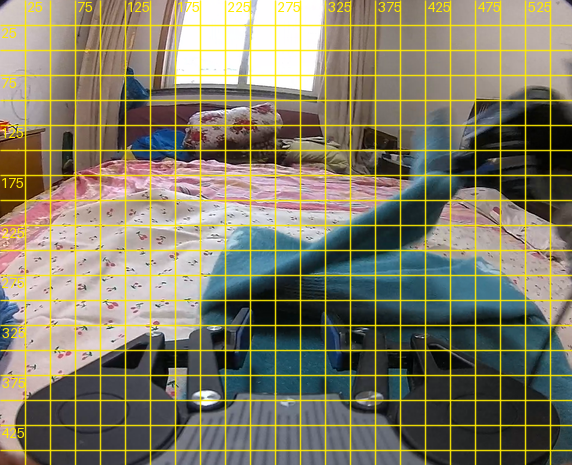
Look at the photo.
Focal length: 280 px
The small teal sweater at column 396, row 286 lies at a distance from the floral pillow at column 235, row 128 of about 154 centimetres.
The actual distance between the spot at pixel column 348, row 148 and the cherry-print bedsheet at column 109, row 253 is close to 210 centimetres.
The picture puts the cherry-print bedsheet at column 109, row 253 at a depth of 31 centimetres.
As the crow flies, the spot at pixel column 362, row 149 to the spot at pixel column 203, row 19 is 188 centimetres.
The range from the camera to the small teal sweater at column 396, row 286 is 28 centimetres.
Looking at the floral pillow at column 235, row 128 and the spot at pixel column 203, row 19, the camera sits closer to the floral pillow at column 235, row 128.
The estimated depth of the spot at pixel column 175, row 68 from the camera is 204 centimetres.
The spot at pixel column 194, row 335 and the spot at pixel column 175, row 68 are 266 centimetres apart.
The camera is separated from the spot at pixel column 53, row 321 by 19 centimetres.
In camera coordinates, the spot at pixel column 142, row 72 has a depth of 187 centimetres.
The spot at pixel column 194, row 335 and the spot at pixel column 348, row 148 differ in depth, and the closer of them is the spot at pixel column 194, row 335.
